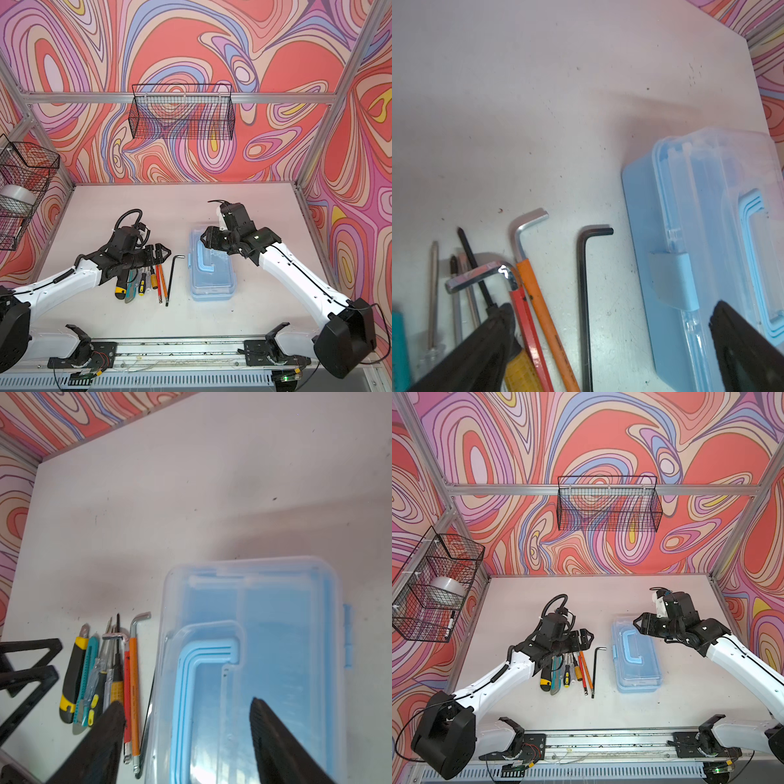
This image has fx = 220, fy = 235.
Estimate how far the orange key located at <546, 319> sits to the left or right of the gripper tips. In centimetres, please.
My estimate is 5.7 centimetres left.
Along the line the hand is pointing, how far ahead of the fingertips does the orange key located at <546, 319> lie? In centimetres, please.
About 6.9 centimetres.
